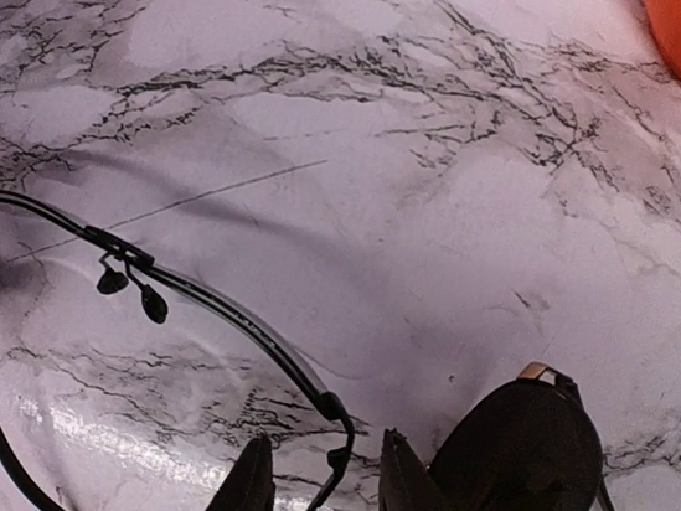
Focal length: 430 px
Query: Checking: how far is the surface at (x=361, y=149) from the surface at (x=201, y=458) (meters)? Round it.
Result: 0.11m
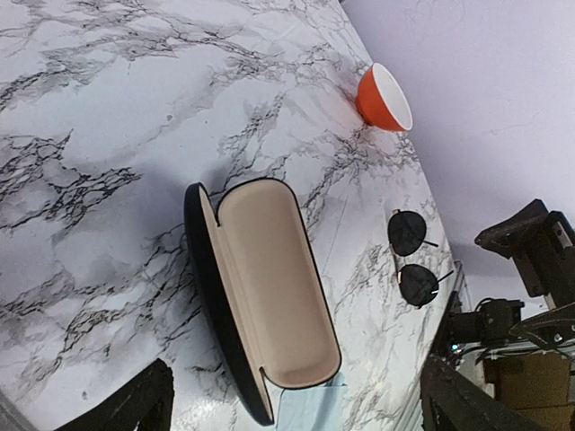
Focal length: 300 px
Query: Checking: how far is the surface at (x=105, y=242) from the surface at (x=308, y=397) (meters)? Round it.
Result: 0.21m
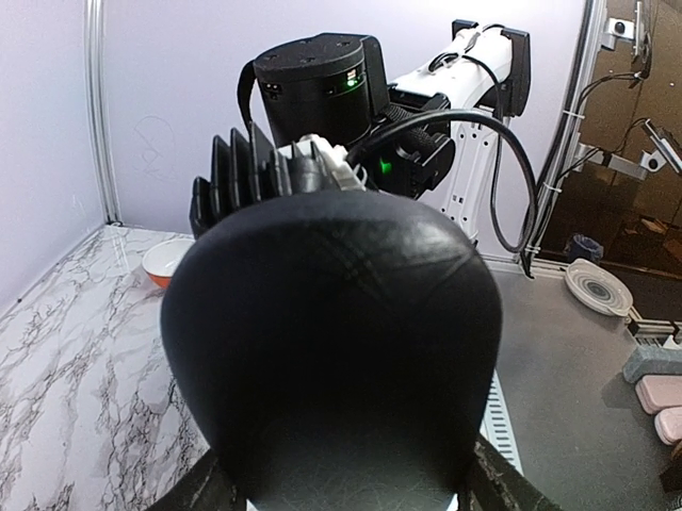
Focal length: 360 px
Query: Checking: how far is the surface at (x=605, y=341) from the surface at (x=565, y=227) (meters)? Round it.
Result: 2.37m
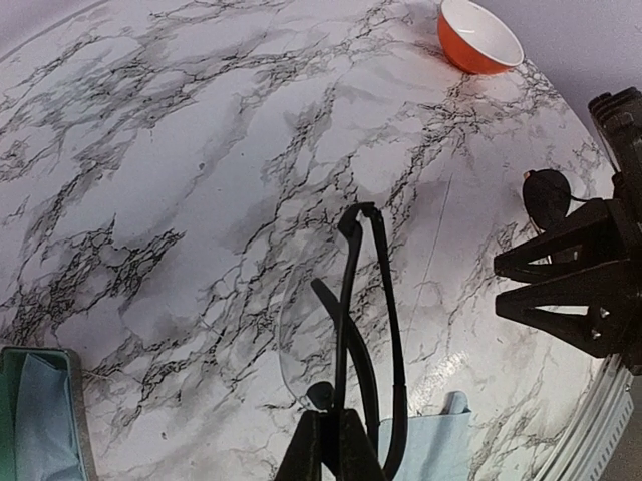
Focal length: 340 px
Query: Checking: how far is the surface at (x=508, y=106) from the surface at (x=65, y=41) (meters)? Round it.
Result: 0.53m
